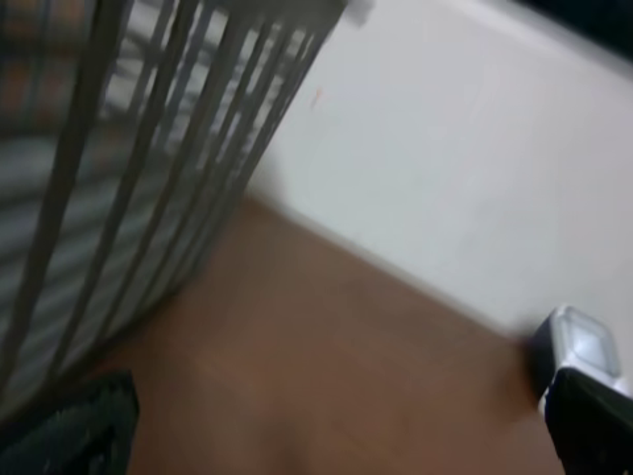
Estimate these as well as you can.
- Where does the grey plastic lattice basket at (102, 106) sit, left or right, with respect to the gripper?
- left
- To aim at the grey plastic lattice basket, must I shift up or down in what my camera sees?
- up
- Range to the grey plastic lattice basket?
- 13.0 cm
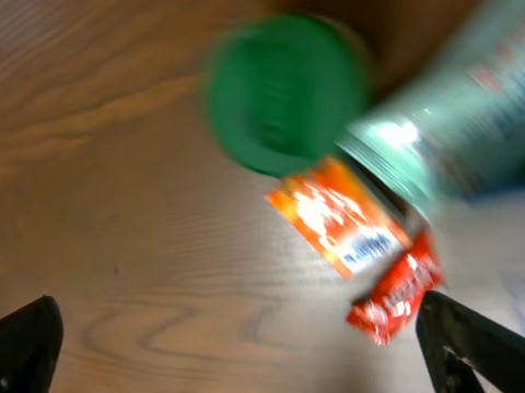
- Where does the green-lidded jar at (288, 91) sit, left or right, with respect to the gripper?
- right
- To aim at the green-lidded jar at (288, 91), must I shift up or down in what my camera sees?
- up
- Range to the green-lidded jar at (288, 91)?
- 14.0 cm
